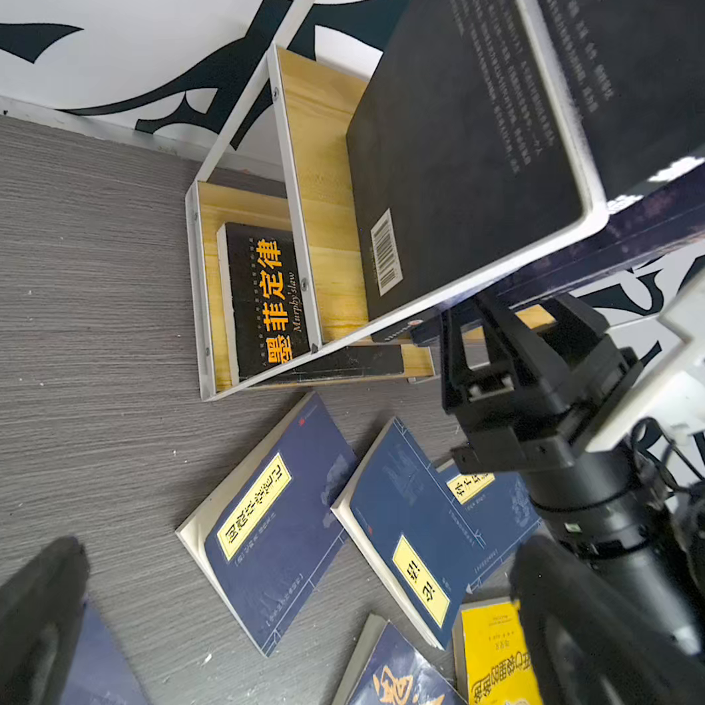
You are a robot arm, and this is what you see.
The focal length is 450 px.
In the photo, the outermost navy book at (x=265, y=536) is found to the left of the gripper.
The gap from the gripper tips to the yellow title label at (x=274, y=478) is around 34.7 centimeters.
